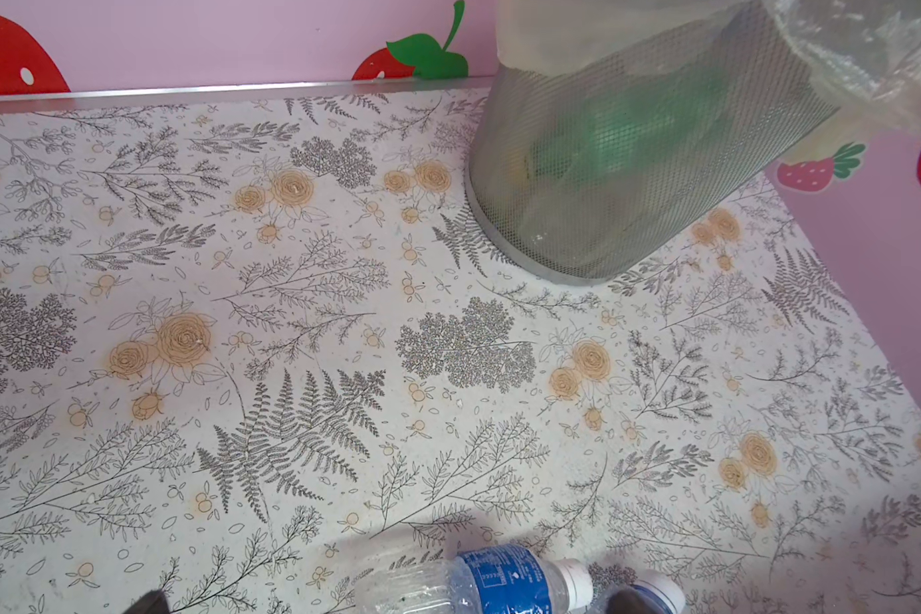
If I tell the robot to shift its gripper leftward in the camera frame, will that help it reach the bottle at <467, 611>?
No
Would at least one of these be false in the camera view: 'the white cap at <578, 580> is left of the gripper', 'the gripper is right of the white cap at <578, 580>'?
Yes
